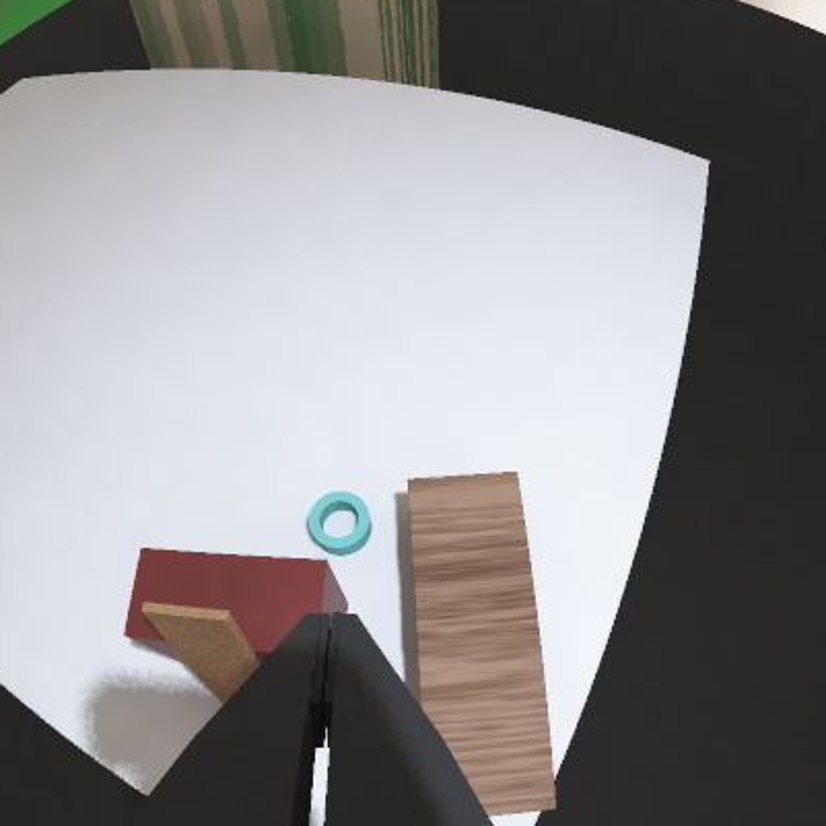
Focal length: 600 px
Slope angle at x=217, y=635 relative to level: 78 deg
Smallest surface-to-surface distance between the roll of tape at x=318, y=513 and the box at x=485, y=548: 3 cm
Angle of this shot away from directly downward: 33 deg
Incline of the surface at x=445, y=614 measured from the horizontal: 0 deg
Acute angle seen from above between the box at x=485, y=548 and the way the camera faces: 1 deg
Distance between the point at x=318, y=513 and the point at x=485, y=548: 14 cm
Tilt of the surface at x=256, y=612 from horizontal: 0 deg
